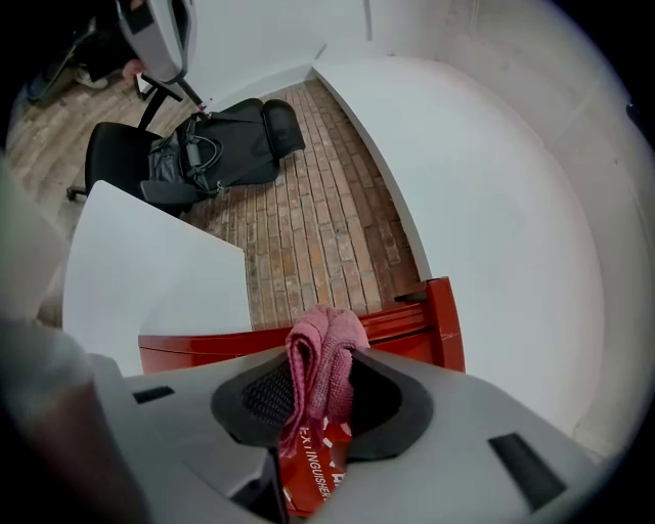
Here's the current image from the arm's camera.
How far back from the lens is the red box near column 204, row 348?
6 in

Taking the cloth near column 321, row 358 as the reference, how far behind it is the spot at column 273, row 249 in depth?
24 in

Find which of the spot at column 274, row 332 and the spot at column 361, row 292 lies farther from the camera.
the spot at column 361, row 292

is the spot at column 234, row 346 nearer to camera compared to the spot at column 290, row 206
yes

